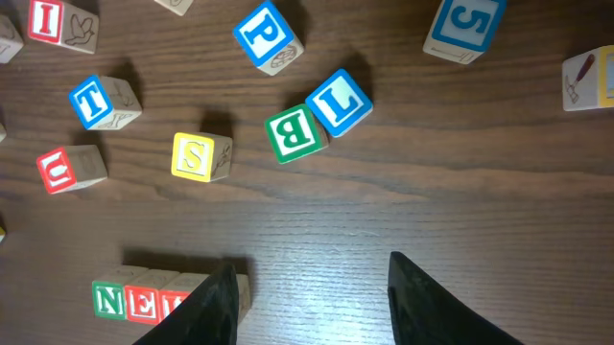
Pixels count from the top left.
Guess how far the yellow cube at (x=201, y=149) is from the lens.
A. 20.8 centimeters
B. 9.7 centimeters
A
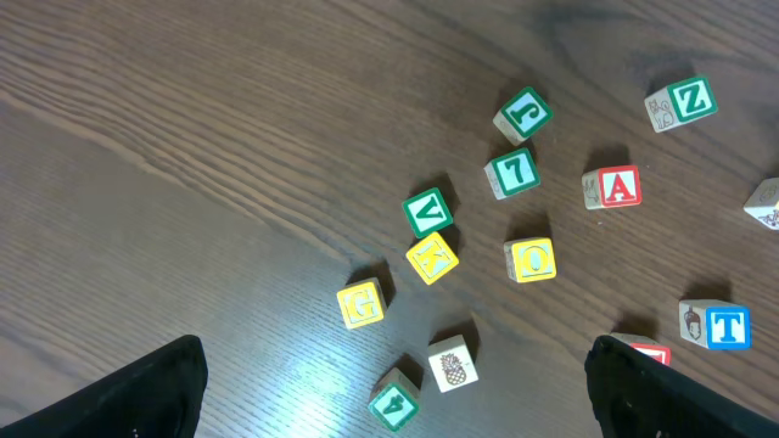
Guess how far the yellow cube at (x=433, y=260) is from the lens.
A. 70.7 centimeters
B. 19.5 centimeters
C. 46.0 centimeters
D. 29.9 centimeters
D
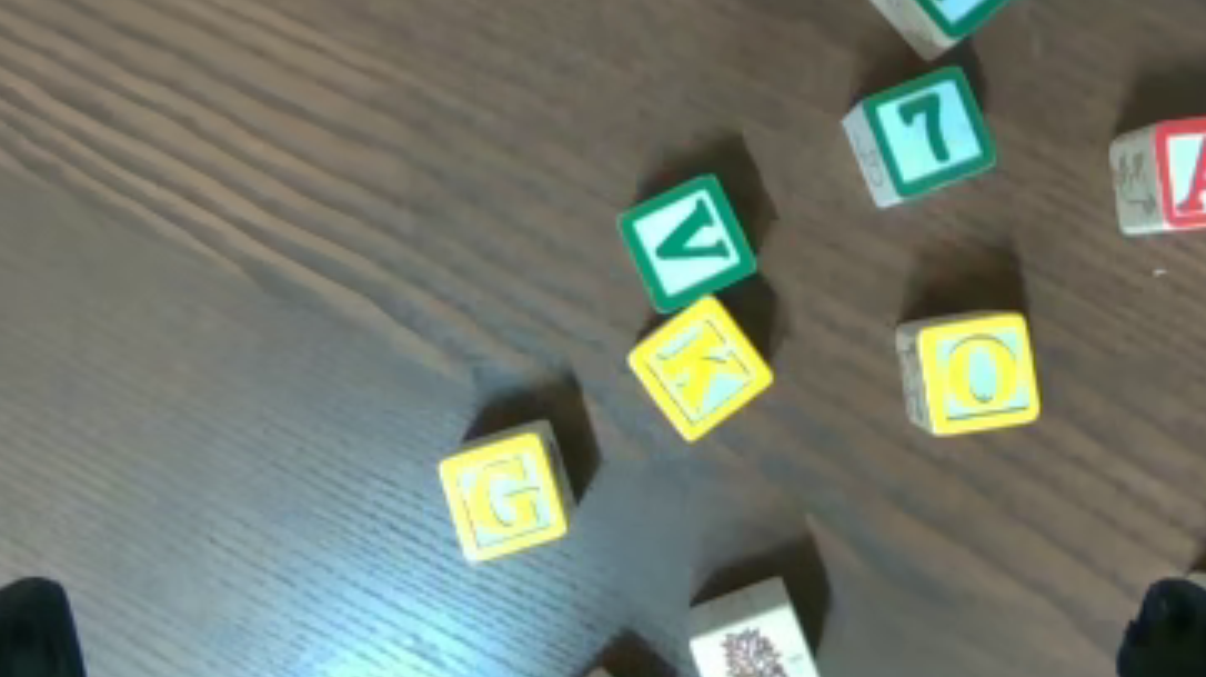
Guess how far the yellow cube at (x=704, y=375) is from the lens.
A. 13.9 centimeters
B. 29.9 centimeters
B
